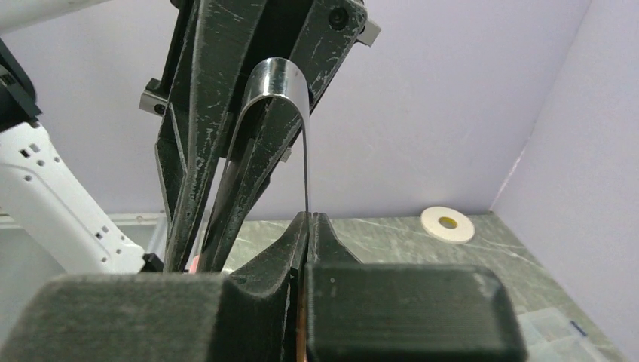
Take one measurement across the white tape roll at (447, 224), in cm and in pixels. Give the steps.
Real size ≈ 12.1 cm
Opposite edges: (422, 212), (472, 237)
Size in the image = √((472 - 422)² + (237 - 212)²) = 56 px
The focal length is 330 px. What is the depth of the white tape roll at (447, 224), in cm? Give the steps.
Depth = focal length × real size / size in the image = 330 × 12.1 / 56 = 71.3 cm
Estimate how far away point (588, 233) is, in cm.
59.7
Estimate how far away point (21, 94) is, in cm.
30.5
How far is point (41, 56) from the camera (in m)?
0.518
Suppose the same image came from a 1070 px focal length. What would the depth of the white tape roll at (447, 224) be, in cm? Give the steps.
Depth = focal length × real size / size in the image = 1070 × 12.1 / 56 = 231.2 cm
